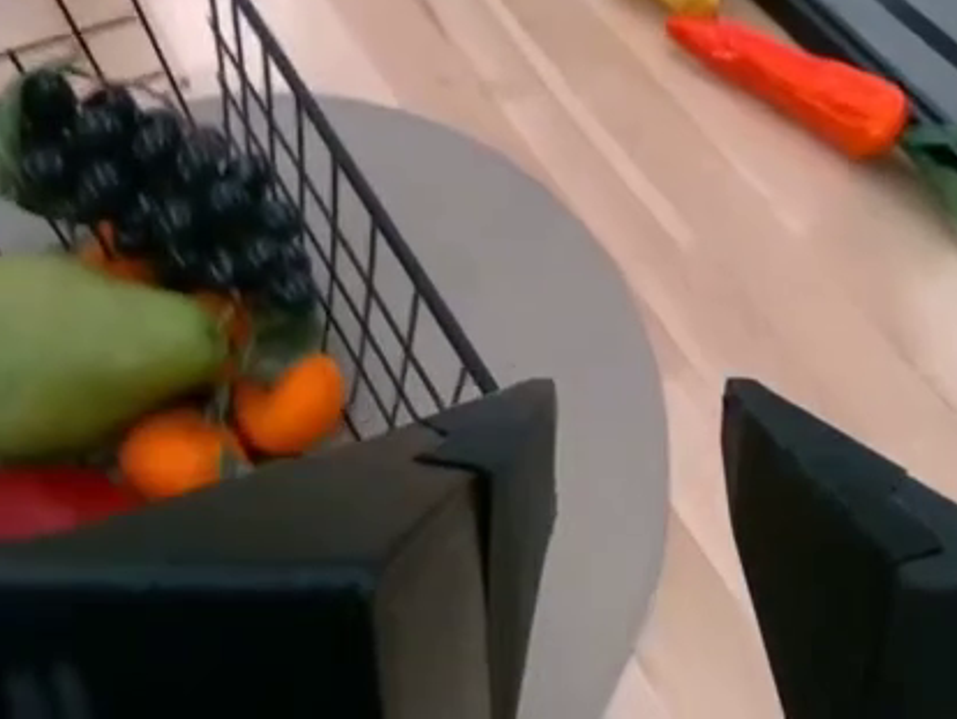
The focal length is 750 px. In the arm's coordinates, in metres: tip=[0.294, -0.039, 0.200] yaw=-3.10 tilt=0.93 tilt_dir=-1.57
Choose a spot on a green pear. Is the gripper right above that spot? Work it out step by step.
Green pear: at (56, 347)
Going straight down, the gripper lands at: (547, 648)
Offset right in the image: about -0.171 m
Offset up in the image: about 0.078 m
Image right, in the arm's axes = (cos(yaw), sin(yaw)) = (cos(-3.10), sin(-3.10)) = (-0.999, -0.042)
Image up, in the arm's axes = (-sin(yaw), cos(yaw)) = (0.042, -0.999)
Move = offset right * image right + offset up * image up = -0.171 * (-0.999, -0.042) + 0.078 * (0.042, -0.999) = (0.174, -0.071) m
Goal = tip + move = (0.294, -0.039) + (0.174, -0.071) = (0.468, -0.110) m
Distance to move = sqrt(0.174^2 + (-0.071)^2) = 0.188 m
Lined up (within 0.02 m)? 0.188 >= 0.02, so no
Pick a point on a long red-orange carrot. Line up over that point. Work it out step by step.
Long red-orange carrot: at (833, 95)
Going straight down, the gripper lands at: (547, 648)
Offset right in the image: about 0.159 m
Offset up in the image: about 0.285 m
Image right, in the arm's axes = (cos(yaw), sin(yaw)) = (cos(-3.10), sin(-3.10)) = (-0.999, -0.042)
Image up, in the arm's axes = (-sin(yaw), cos(yaw)) = (0.042, -0.999)
Move = offset right * image right + offset up * image up = 0.159 * (-0.999, -0.042) + 0.285 * (0.042, -0.999) = (-0.147, -0.291) m
Goal = tip + move = (0.294, -0.039) + (-0.147, -0.291) = (0.147, -0.330) m
Distance to move = sqrt((-0.147)^2 + (-0.291)^2) = 0.326 m
Lined up already (within 0.02 m)? 0.326 >= 0.02, so no
